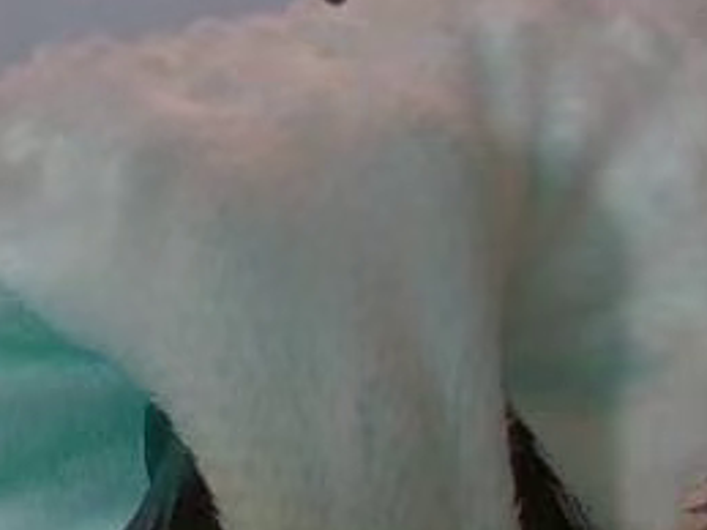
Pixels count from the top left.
farther one between the point at column 1, row 454 and the point at column 285, row 211: the point at column 1, row 454
farther one between the point at column 651, row 280 and the point at column 247, row 301: the point at column 651, row 280
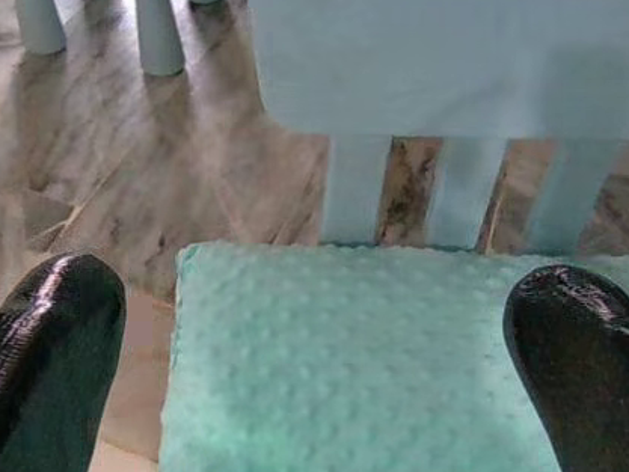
farther one between the point at column 608, row 239 and the point at column 79, row 412: the point at column 608, row 239
farther one between the point at column 450, row 217 and the point at column 195, row 401: the point at column 450, row 217
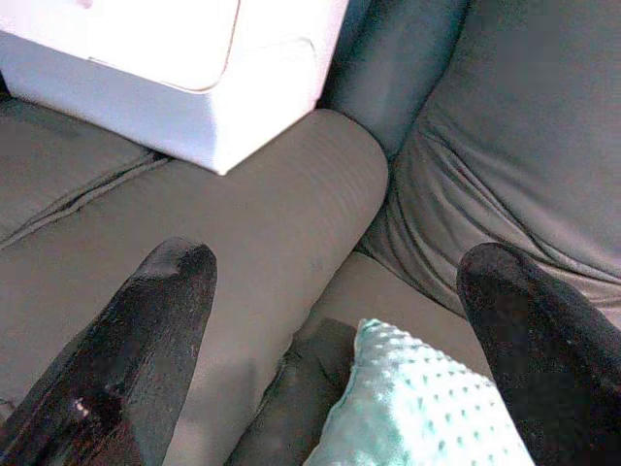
farther one between the point at column 269, row 205 and the point at column 424, row 294: the point at column 424, row 294
farther one between the point at column 597, row 342 and the point at column 408, row 156: the point at column 408, row 156
